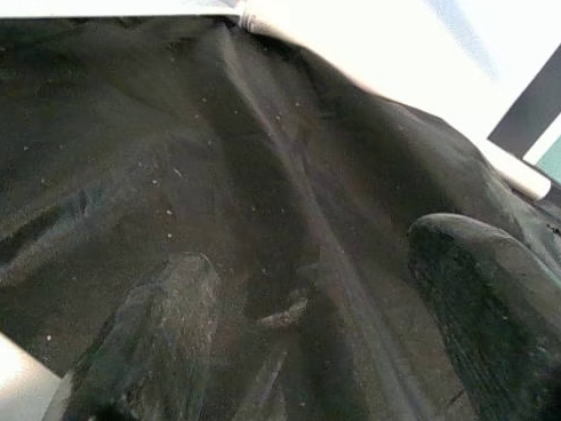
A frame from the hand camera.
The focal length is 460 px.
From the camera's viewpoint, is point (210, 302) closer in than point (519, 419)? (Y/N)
N.
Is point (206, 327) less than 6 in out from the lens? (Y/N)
Y.
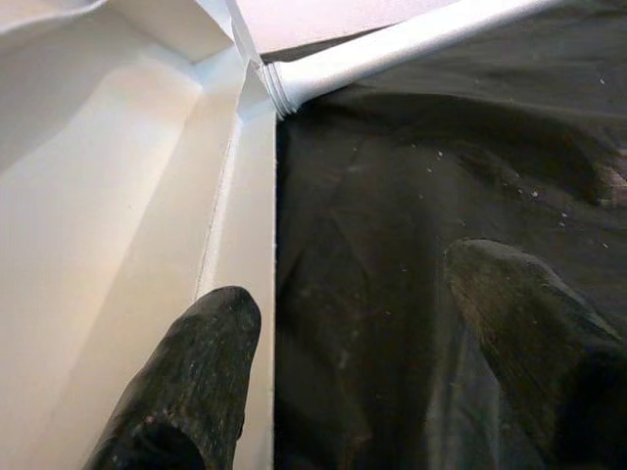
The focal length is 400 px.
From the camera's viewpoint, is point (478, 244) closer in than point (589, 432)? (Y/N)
N.
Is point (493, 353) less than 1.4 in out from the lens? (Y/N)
N.
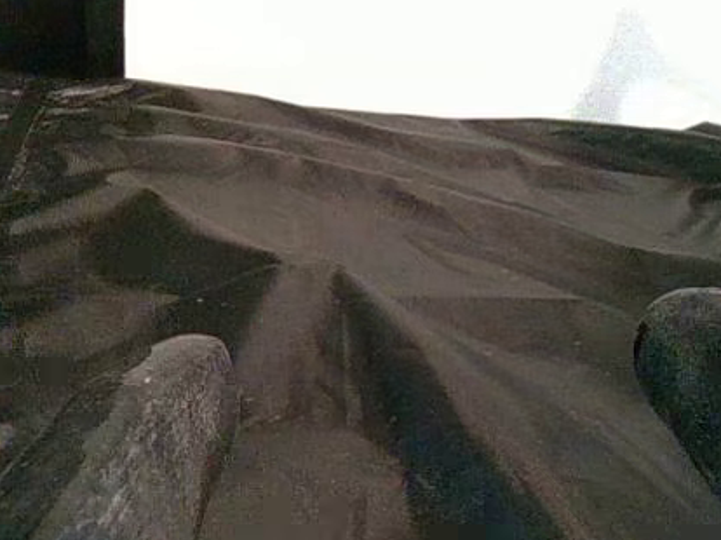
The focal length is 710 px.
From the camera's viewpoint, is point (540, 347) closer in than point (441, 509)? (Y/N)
N.
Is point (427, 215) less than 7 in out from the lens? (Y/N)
N.
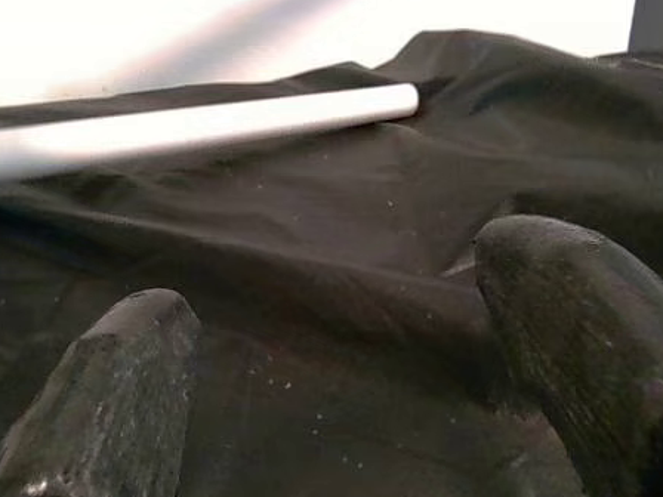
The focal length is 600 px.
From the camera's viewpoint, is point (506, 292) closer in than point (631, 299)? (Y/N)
N.
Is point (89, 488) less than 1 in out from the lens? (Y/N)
N.
